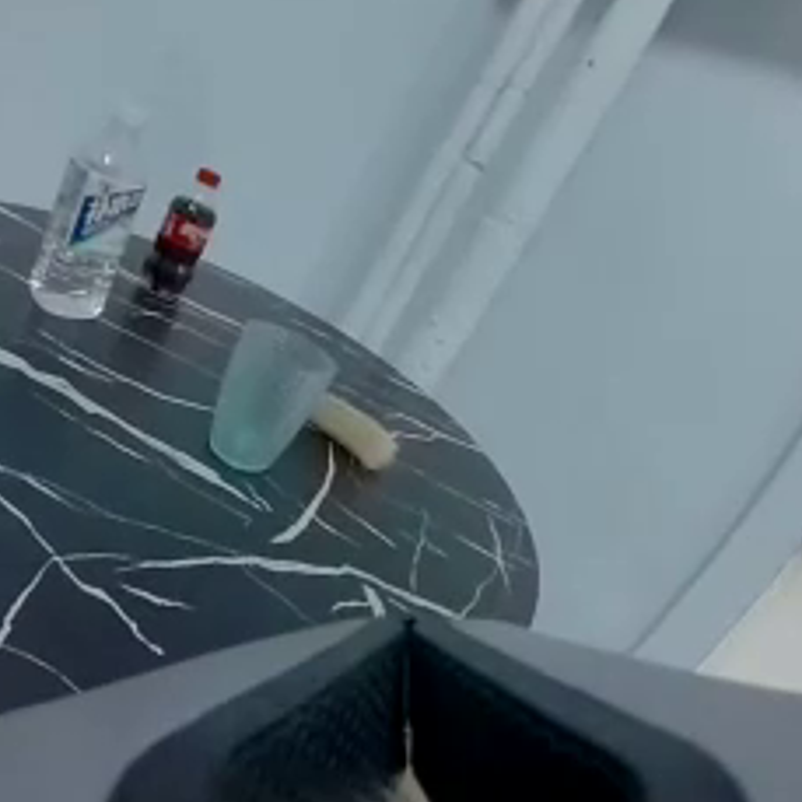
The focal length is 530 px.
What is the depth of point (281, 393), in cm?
36.5
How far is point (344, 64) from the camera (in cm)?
102.5
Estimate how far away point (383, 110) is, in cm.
114.2
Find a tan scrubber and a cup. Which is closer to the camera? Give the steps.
Tan scrubber: at (337, 422), depth ≈ 50.0 cm
Cup: at (278, 383), depth ≈ 36.1 cm
Compare the depths: 36.1 < 50.0
Closer: cup
